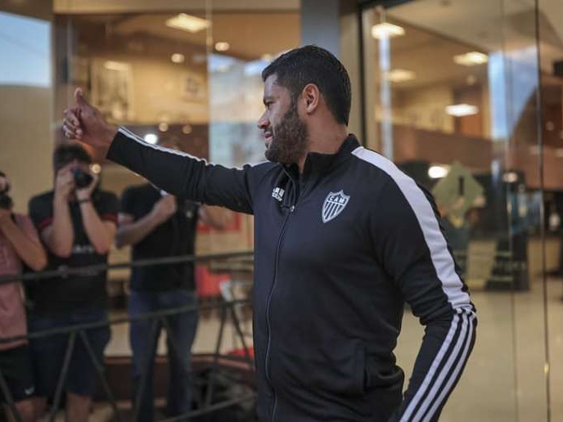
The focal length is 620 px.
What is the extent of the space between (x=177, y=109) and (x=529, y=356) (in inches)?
189

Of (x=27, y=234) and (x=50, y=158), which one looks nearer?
(x=27, y=234)

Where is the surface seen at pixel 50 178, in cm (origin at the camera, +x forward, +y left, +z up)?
(435, 161, 23)

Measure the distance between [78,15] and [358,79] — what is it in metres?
3.18

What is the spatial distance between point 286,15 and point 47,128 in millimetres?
3318

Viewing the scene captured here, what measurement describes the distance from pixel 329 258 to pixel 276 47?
6442 millimetres

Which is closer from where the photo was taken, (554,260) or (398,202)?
(398,202)

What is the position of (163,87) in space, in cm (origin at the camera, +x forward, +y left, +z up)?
(672, 127, 133)

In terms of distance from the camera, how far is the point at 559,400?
9.47 ft

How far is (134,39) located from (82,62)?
986 mm

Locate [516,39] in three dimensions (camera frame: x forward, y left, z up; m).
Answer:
(3.07, -1.16, 0.85)

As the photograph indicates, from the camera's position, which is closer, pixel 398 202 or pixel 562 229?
pixel 398 202

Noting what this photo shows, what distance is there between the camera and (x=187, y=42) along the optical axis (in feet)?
22.0

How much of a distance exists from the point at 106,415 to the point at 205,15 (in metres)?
4.27

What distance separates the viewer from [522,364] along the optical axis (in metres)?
3.02

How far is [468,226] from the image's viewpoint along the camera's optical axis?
320 centimetres

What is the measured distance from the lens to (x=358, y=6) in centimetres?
327

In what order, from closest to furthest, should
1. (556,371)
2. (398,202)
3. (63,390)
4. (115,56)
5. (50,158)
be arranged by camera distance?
1. (398,202)
2. (556,371)
3. (63,390)
4. (50,158)
5. (115,56)

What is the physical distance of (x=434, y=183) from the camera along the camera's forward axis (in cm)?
321

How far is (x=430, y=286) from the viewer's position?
1179mm

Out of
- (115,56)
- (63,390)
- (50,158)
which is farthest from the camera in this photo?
(115,56)

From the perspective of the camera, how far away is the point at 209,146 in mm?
6495

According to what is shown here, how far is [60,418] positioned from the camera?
409cm
